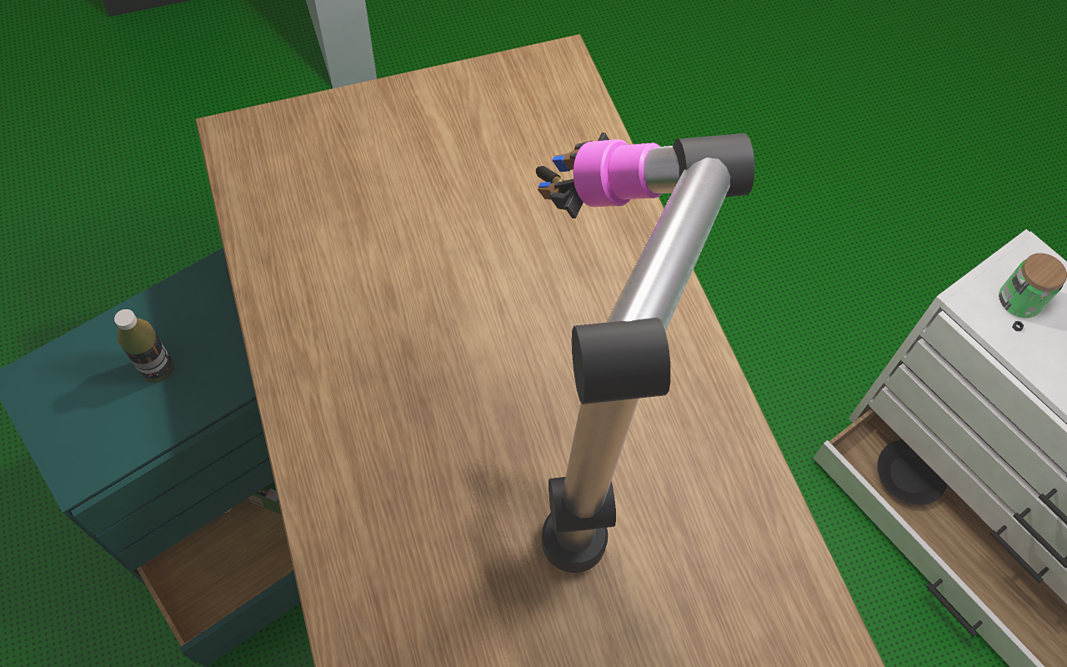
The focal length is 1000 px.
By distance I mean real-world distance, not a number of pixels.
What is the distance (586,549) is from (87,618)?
123.3cm

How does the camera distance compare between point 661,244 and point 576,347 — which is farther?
point 661,244

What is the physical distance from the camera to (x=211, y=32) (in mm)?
2814

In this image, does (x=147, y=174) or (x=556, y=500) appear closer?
(x=556, y=500)

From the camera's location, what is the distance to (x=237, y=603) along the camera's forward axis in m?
1.928

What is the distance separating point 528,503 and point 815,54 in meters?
1.957

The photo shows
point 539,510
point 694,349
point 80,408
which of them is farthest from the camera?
point 80,408

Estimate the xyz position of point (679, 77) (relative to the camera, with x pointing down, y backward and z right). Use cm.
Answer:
(-71.1, -278.1, 40.6)

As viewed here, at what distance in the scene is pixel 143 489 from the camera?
5.455 ft

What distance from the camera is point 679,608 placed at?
4.304 ft

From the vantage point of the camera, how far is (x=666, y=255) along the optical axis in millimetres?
917

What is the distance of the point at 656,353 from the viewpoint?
820 mm

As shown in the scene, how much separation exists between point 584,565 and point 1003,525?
43.97 inches

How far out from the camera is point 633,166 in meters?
1.097

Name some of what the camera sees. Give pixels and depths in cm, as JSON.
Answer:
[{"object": "plug", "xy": [548, 175], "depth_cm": 120.0}]

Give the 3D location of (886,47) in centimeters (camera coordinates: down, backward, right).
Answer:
(-81.4, -285.9, 100.6)

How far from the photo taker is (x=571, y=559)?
130.4 centimetres

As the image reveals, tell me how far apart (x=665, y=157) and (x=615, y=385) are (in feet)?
1.164
